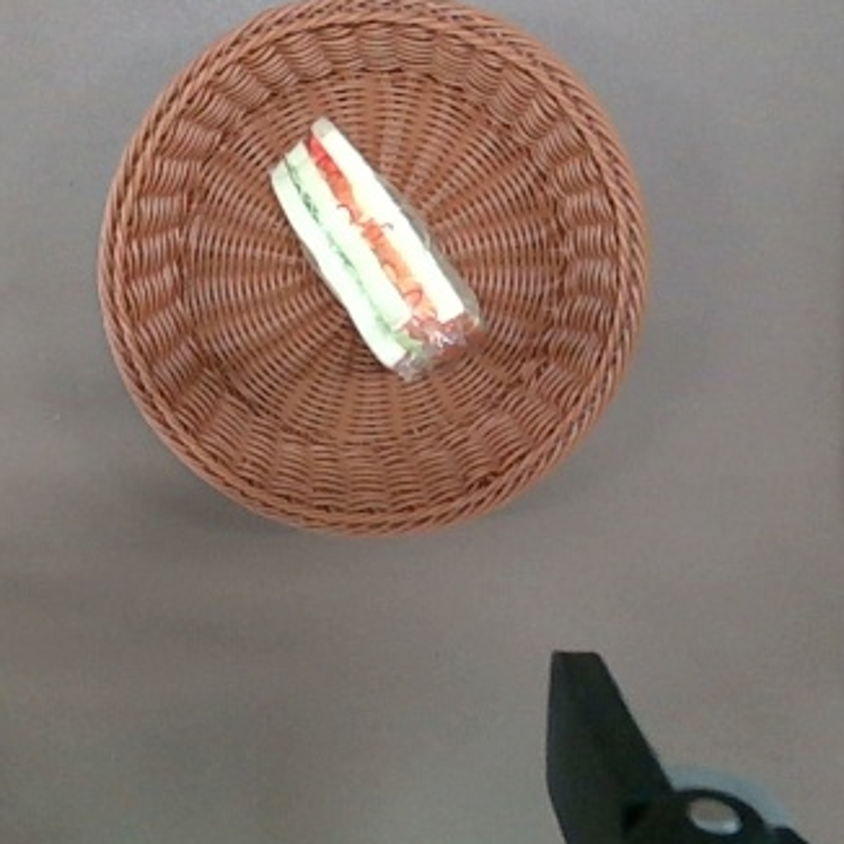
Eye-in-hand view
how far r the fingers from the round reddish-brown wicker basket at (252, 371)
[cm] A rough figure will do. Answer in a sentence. That's about 43 centimetres.
